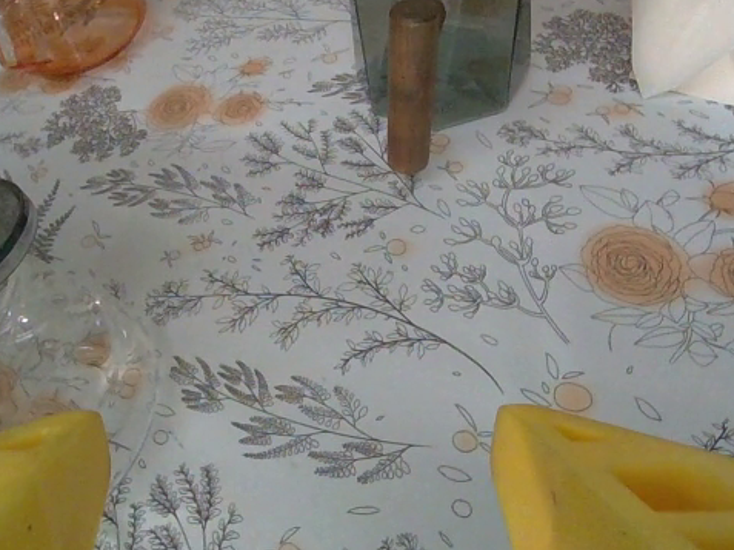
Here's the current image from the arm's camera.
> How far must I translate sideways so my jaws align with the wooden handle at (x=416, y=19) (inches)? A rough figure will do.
right 2
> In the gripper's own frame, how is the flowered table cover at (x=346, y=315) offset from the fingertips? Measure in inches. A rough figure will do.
right 1 / down 3 / forward 6
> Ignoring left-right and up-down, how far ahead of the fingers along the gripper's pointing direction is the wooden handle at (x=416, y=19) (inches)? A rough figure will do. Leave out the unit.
6
